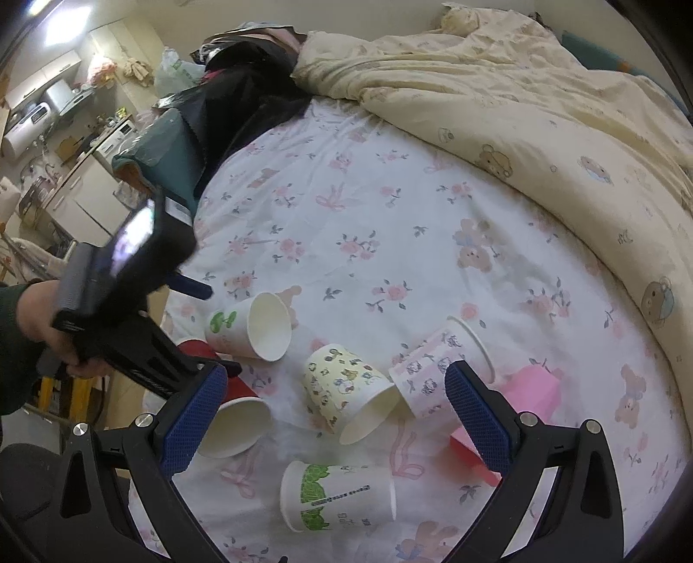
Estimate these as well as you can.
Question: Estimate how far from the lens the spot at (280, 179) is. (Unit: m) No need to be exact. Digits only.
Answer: 0.44

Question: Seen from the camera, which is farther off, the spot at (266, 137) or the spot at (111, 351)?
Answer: spot at (266, 137)

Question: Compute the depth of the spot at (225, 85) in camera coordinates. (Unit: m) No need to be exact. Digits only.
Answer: 0.53

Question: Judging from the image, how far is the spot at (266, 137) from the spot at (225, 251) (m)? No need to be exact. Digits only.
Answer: 0.35

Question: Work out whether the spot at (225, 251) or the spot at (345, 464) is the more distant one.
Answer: spot at (225, 251)

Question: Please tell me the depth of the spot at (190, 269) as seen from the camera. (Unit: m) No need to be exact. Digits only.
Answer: 0.38

